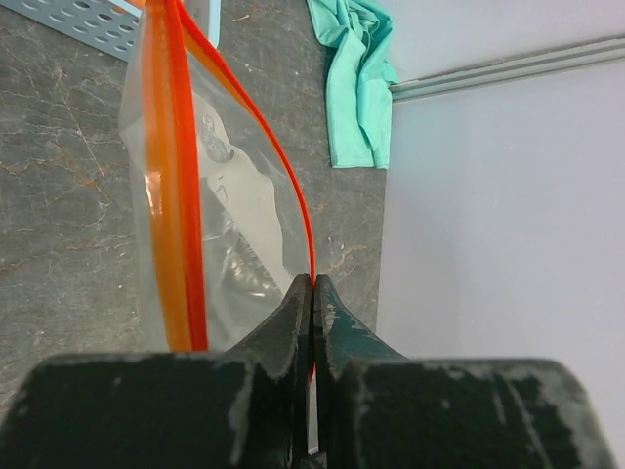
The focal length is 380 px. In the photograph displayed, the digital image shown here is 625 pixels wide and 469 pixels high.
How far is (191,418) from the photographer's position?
31 millimetres

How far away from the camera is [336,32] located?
59.7cm

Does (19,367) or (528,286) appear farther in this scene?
(528,286)

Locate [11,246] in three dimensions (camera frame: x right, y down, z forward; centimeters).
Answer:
(-20.5, 0.9, 25.2)

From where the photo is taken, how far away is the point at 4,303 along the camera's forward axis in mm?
248

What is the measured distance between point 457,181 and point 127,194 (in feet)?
2.22

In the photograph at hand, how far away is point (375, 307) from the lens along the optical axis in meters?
0.80

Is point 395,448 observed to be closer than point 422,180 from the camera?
Yes

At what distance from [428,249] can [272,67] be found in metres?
0.50

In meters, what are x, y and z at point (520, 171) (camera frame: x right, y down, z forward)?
(0.402, -0.125, 0.756)

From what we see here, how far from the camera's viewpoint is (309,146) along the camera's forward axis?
22.61 inches

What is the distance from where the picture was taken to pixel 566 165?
71.7cm

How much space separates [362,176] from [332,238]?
0.567 feet

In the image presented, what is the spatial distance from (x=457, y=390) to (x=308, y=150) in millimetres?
557

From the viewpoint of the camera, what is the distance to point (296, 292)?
0.12 meters

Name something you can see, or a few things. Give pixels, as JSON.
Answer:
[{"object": "zip-top bag", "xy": [245, 225]}, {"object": "red-orange zipper", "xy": [181, 195]}]

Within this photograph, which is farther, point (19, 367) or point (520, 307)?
point (520, 307)

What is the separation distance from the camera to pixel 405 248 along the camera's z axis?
0.84m
